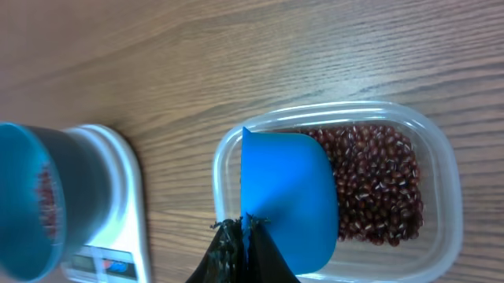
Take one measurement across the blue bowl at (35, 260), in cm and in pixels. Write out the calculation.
True size ≈ 13.4 cm
Edge pixels: (55, 130), (55, 266)
Size in pixels = 266 − 130 = 136 px
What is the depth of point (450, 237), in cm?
14.4
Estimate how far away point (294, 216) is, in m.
0.105
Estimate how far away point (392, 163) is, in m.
0.185
